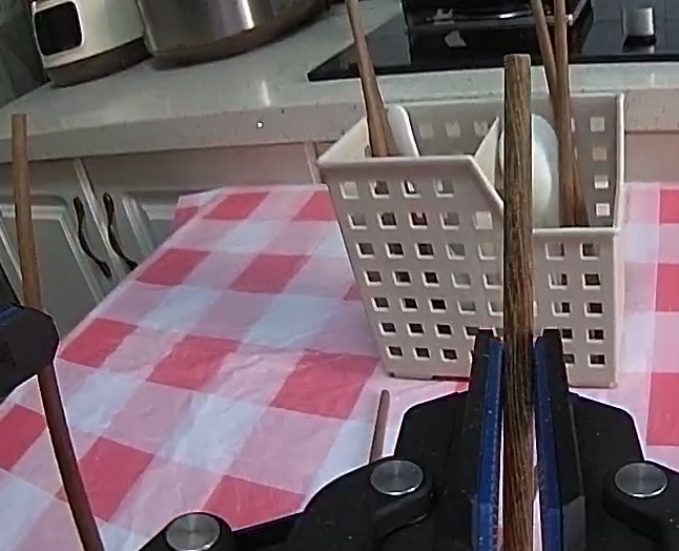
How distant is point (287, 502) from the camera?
33.7 cm

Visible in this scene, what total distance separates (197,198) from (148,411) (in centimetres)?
36.4

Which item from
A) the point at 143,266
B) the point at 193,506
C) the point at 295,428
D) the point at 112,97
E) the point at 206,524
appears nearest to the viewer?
the point at 206,524

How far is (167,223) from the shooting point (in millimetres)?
830

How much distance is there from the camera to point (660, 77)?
18.67 inches

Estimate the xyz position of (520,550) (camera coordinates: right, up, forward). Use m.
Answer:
(0.032, -0.055, 0.116)

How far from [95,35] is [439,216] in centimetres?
91.2

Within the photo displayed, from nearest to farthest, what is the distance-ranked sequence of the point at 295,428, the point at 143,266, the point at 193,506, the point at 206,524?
1. the point at 206,524
2. the point at 193,506
3. the point at 295,428
4. the point at 143,266

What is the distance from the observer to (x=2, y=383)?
0.563 ft

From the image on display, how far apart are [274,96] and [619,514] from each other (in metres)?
0.635

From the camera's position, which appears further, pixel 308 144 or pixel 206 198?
pixel 206 198

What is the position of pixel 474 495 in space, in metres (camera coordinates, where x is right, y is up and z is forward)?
(0.016, -0.029, 0.080)

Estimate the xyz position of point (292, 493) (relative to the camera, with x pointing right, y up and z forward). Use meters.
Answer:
(-0.030, -0.118, 0.340)

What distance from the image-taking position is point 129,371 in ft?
1.557

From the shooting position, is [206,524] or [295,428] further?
[295,428]

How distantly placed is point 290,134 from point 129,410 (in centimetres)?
32.4

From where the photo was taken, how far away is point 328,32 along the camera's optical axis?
0.899m

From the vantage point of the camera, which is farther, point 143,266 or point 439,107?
point 143,266

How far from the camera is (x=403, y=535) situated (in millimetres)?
77

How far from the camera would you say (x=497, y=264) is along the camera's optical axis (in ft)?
1.042

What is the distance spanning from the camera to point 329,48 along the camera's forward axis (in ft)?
2.651

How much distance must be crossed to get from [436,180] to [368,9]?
0.802 metres

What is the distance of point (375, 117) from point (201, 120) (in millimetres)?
364
